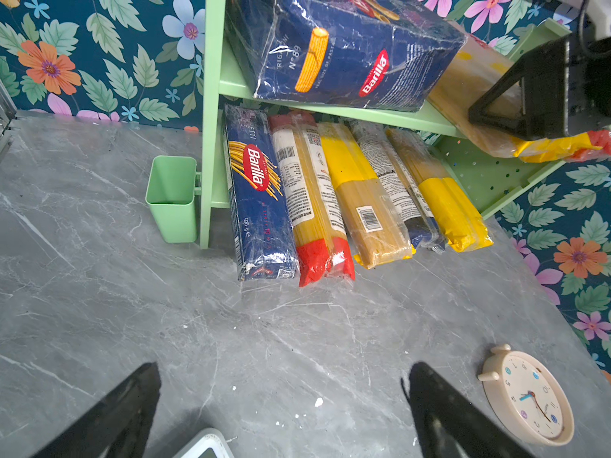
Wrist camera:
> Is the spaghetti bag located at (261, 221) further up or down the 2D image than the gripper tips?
up
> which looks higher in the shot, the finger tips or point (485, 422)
the finger tips
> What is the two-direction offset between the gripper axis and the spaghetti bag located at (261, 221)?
left: 2 cm; down: 3 cm
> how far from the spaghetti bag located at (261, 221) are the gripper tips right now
21 cm
